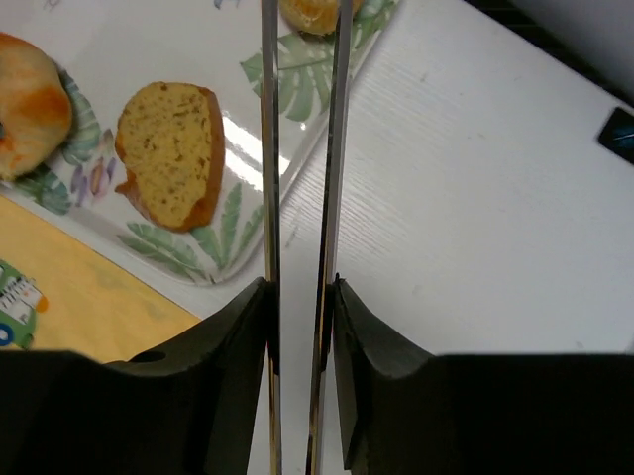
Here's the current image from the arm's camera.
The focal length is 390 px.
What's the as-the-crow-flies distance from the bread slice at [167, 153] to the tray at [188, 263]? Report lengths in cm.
8.4

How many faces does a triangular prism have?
Five faces

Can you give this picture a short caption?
Bread pieces on a leaf-patterned tray

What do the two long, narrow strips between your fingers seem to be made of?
They look like shiny metal.

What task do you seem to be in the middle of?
Handling bread with tongs

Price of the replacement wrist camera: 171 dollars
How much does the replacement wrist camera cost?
The replacement wrist camera costs 171 dollars.

